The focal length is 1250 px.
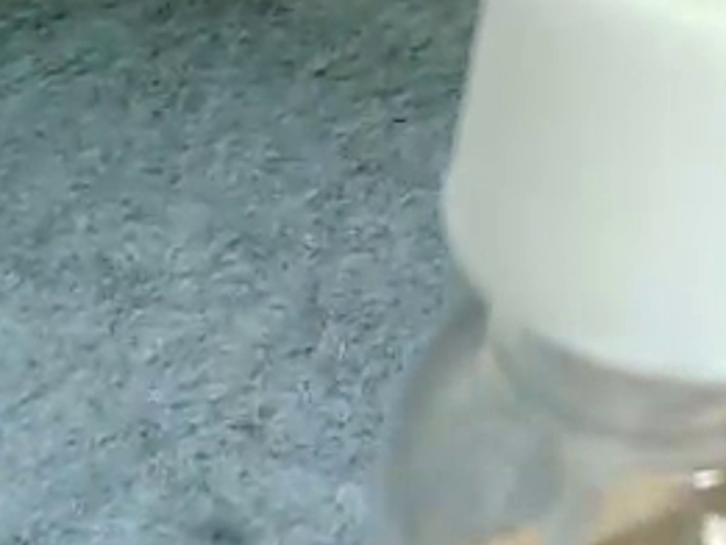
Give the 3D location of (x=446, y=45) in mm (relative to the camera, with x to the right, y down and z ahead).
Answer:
(17, -46, 264)

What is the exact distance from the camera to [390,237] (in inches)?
9.13

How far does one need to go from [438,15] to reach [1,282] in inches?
4.10

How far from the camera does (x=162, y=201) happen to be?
0.849 feet

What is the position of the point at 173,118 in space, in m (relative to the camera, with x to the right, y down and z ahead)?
(-0.039, -0.032, 0.276)

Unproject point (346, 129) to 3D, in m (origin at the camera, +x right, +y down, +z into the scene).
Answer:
(-0.003, -0.028, 0.256)

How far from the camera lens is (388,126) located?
0.253 meters

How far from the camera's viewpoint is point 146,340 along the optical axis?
234mm

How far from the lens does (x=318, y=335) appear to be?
221mm

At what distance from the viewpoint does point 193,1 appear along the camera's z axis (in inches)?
11.93

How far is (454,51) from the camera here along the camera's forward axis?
0.859 feet

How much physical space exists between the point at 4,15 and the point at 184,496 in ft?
0.534

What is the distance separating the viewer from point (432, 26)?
269mm

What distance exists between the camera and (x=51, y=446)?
0.224m
